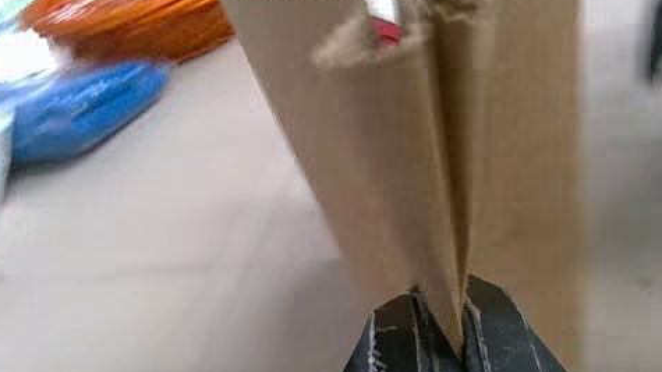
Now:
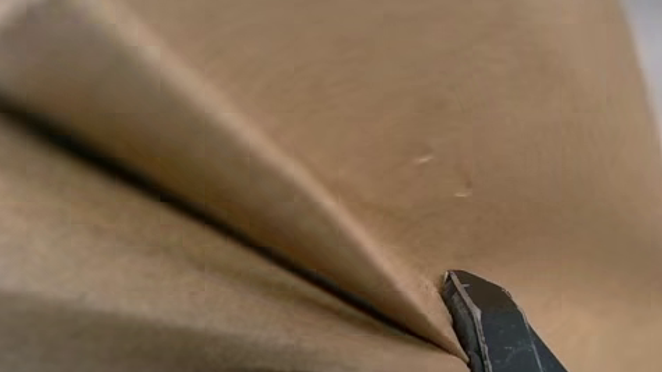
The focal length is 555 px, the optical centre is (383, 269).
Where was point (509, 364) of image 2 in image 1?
on the gripper
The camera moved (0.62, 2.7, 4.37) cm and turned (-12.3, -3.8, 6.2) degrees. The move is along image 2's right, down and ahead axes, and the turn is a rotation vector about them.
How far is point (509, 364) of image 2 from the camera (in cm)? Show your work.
In image 1: it moves with the camera, so can't triangulate
Estimated depth ≈ 6.7 cm
